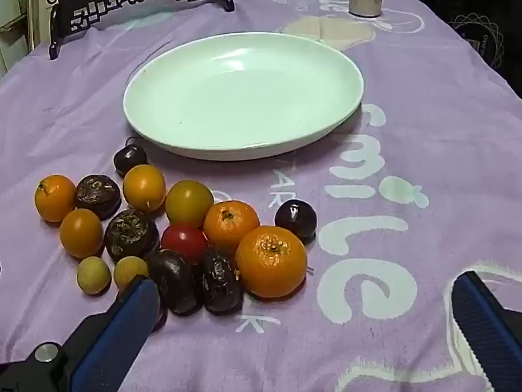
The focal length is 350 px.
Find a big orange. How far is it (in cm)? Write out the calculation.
Position in the image: (272, 263)
Edge pixels: (261, 226), (282, 297)
Size in the image = √((282 − 261)² + (297 − 226)²) = 74 px
Real size ≈ 4.7 cm
Distance = focal length × real size / size in the image = 350 × 4.7 / 74 = 22.2 cm
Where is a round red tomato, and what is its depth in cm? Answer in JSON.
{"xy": [186, 240], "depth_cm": 22.5}
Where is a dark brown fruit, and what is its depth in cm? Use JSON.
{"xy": [132, 235], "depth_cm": 22.3}
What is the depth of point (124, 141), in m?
0.33
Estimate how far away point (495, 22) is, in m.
1.23
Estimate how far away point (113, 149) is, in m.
0.32
